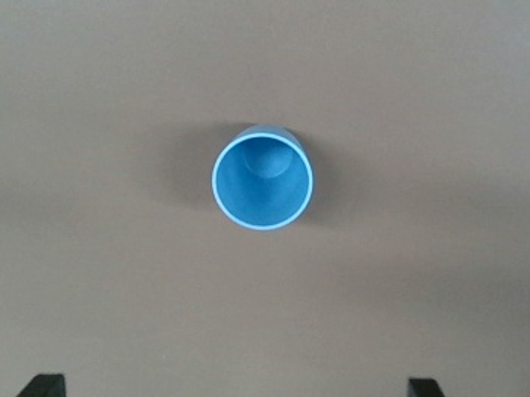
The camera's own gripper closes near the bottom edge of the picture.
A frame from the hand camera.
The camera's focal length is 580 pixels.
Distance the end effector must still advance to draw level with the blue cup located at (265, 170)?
roughly 39.5 cm

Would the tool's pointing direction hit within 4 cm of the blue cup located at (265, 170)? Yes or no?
yes

